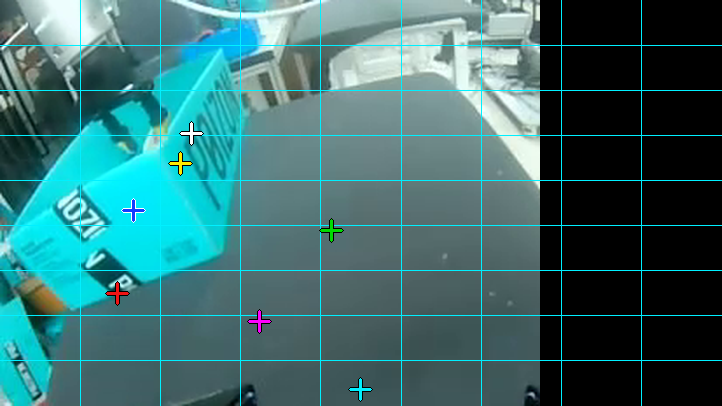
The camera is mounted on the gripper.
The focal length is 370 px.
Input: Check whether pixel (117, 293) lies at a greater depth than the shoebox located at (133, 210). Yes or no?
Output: Yes.
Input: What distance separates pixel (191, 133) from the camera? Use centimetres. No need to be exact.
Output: 45 centimetres.
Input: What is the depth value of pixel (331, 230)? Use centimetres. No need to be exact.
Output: 41 centimetres.
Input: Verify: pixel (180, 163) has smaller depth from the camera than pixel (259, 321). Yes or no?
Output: No.
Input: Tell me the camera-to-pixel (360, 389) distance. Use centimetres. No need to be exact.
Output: 26 centimetres.
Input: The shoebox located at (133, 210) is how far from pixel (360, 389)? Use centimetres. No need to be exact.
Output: 30 centimetres.
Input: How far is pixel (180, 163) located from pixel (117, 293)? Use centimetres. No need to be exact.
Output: 21 centimetres.
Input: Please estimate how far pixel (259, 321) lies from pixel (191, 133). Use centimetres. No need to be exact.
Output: 24 centimetres.
